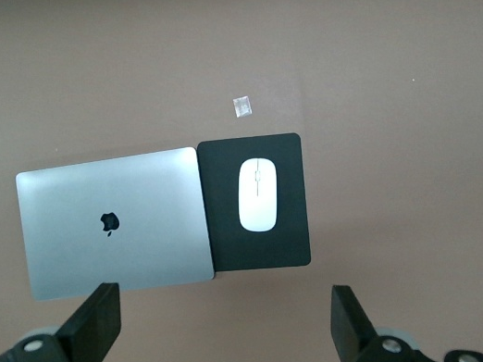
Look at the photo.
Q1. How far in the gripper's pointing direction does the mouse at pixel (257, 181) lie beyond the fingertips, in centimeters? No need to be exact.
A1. 39 cm

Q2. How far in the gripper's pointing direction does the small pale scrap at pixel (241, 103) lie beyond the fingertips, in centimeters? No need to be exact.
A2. 41 cm

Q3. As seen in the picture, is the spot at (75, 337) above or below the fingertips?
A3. below

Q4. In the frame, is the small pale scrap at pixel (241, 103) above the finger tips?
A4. yes

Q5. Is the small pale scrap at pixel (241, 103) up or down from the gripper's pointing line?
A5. up

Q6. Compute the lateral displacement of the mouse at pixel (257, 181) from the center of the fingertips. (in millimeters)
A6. 23 mm right

